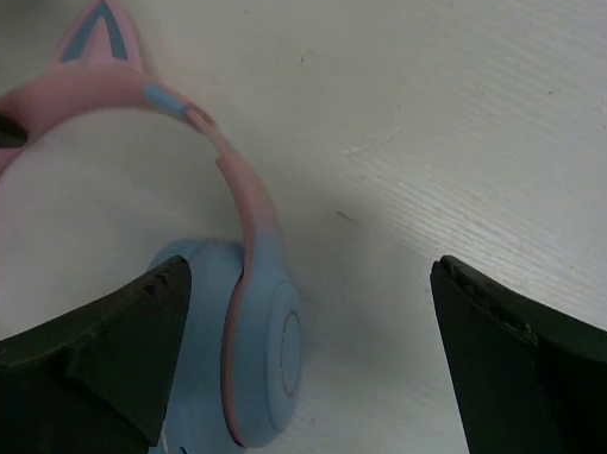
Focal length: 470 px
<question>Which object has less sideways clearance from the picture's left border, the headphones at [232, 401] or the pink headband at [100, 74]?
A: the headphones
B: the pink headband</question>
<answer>B</answer>
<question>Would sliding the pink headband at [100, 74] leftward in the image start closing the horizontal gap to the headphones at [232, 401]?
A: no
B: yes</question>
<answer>A</answer>
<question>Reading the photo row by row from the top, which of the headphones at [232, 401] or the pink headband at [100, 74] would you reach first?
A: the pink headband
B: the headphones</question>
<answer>A</answer>
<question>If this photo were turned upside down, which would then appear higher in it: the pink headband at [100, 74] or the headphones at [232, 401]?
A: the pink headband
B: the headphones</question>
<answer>B</answer>
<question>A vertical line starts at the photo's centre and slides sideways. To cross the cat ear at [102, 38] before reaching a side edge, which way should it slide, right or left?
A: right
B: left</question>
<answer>B</answer>
